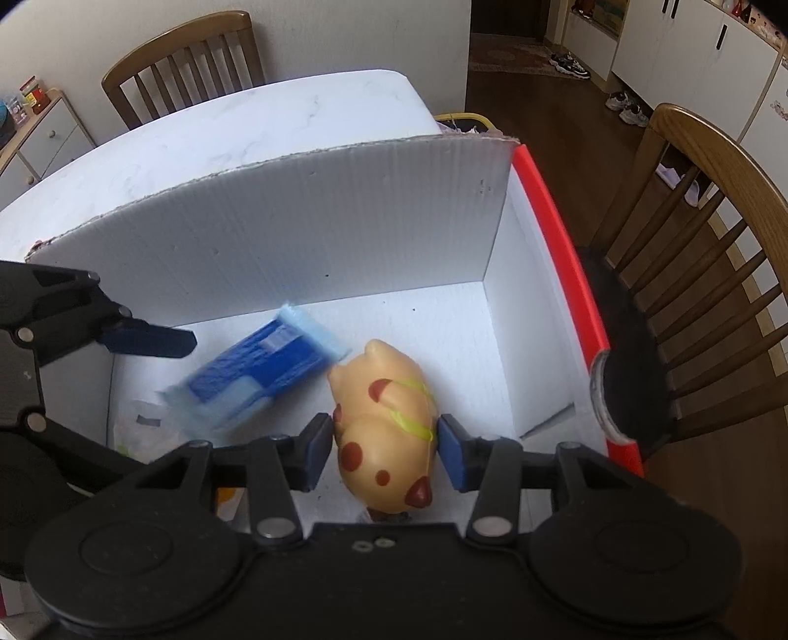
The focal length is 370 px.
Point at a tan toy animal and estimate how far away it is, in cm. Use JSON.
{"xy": [384, 414], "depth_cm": 13.0}
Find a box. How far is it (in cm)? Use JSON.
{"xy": [324, 194], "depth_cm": 15.0}
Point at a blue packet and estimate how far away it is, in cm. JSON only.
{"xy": [291, 349], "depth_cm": 19.3}
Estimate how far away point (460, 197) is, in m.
0.157
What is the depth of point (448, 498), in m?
0.175
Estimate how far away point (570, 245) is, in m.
0.106
